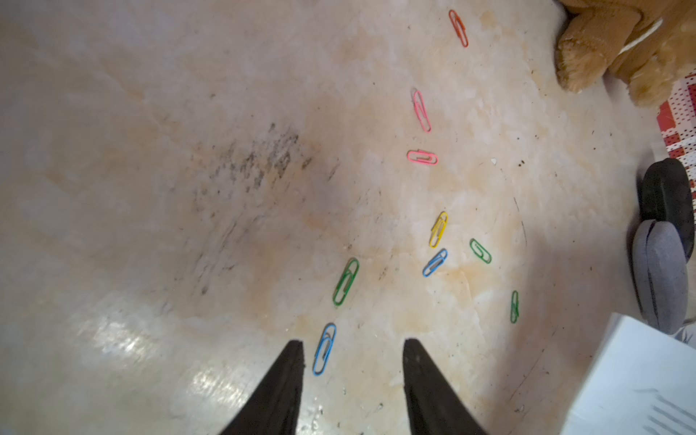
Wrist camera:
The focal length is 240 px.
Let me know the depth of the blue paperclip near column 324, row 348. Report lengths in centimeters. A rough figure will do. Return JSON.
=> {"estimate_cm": 15}
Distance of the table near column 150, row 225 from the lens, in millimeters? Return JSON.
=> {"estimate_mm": 113}
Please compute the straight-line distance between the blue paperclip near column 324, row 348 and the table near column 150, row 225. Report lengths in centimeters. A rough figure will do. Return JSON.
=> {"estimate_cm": 11}
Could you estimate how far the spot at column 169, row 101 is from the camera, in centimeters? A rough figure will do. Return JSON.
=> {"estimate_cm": 12}
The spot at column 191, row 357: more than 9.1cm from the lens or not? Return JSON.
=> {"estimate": true}
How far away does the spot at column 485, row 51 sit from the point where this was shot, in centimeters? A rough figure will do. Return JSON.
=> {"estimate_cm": 21}
